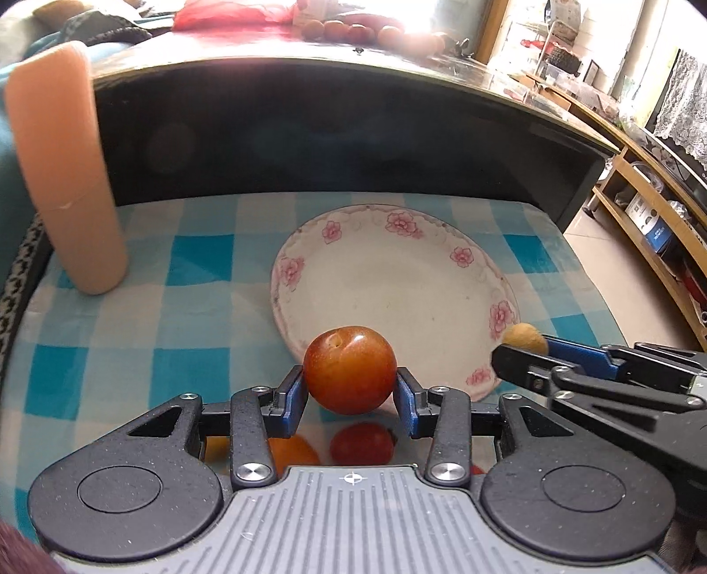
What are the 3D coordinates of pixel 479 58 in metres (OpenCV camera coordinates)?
(1.040, -1.975, 2.044)

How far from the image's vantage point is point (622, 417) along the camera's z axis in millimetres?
75

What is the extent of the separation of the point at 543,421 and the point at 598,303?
32.8 centimetres

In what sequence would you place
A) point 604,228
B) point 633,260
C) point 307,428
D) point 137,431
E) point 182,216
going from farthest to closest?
point 604,228, point 633,260, point 182,216, point 307,428, point 137,431

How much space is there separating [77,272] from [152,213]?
11.2 cm

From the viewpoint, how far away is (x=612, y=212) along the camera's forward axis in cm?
95.5

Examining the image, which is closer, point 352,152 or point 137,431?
point 137,431

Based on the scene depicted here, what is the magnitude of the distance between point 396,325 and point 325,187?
0.165 meters

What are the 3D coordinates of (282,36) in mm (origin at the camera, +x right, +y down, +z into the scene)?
(-90, -332, 315)

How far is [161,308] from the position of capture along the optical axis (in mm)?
219

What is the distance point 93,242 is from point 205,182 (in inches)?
5.32

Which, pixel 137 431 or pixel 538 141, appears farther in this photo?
pixel 538 141

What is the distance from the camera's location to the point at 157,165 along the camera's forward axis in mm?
253

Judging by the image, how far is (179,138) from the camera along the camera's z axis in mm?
237

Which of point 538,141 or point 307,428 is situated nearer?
point 307,428

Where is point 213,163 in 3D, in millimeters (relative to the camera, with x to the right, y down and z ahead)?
(-130, -125, 270)

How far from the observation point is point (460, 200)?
13.99 inches

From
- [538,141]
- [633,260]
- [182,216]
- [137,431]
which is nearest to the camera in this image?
[137,431]

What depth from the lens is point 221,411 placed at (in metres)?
0.091

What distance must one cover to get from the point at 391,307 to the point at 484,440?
0.122 meters

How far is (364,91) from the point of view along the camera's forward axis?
238mm

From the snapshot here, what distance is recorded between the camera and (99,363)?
0.180 m

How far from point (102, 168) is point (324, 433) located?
0.748ft
